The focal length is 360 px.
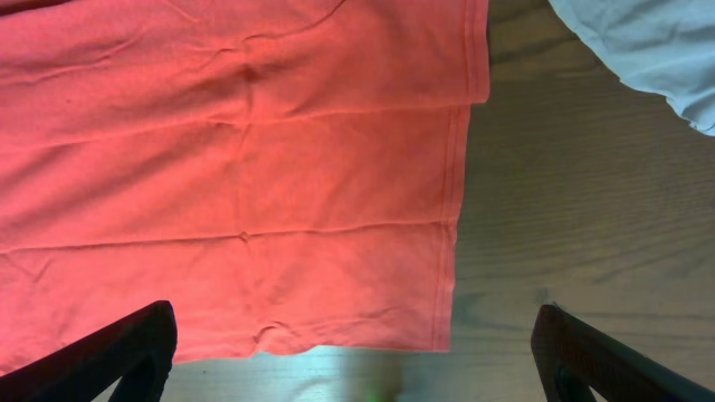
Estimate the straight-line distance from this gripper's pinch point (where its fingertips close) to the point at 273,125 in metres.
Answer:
0.179

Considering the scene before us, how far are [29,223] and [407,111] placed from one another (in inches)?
11.27

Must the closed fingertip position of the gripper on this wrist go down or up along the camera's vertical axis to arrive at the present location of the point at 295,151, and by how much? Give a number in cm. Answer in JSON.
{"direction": "up", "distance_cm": 6.8}

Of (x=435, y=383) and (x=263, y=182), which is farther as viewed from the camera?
(x=435, y=383)

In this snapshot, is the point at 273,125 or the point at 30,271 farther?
the point at 30,271

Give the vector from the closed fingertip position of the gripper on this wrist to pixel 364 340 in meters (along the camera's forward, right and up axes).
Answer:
(0.239, 0.010, -0.095)

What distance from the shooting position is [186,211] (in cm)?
26.7

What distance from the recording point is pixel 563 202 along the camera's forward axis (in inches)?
11.04

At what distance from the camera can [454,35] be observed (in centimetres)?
22.4

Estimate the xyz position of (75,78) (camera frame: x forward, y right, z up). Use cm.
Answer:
(22.5, -17.4, 7.6)

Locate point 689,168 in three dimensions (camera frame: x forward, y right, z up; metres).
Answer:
(0.272, 0.254, 0.024)

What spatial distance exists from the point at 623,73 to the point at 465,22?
4.37 inches

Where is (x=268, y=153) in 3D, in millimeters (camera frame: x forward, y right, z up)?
(252, -59, 32)

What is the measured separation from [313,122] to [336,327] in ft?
0.612

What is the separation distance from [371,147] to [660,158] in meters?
0.217

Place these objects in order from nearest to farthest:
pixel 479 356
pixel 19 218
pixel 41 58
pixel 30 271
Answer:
pixel 41 58 → pixel 19 218 → pixel 30 271 → pixel 479 356

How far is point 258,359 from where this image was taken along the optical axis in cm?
33.8

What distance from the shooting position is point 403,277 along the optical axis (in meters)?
0.305

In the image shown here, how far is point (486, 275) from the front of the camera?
1.009 ft

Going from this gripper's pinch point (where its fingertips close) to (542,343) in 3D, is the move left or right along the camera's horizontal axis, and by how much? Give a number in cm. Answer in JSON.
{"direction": "right", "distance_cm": 4.8}

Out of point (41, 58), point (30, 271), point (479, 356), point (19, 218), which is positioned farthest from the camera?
point (479, 356)

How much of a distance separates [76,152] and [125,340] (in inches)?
8.97

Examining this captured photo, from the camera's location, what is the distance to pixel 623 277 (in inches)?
12.42

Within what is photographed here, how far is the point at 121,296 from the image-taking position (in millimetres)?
298

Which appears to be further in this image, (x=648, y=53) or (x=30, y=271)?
(x=30, y=271)

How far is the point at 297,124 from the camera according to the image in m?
0.244

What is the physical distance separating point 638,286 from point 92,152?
45.3cm
